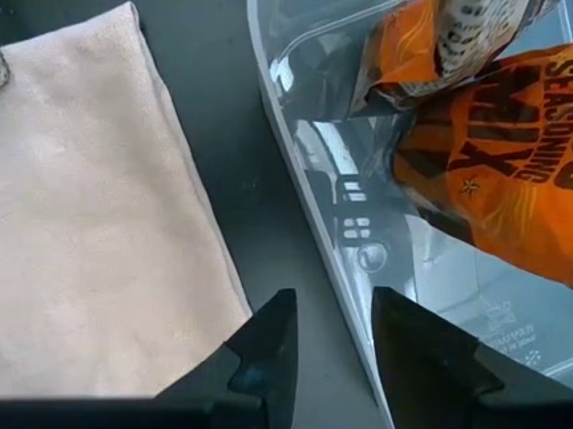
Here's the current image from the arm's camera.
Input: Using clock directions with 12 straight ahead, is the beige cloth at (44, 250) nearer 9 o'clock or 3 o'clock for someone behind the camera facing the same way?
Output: 9 o'clock
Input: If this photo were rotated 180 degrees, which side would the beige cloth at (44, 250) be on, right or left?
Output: right
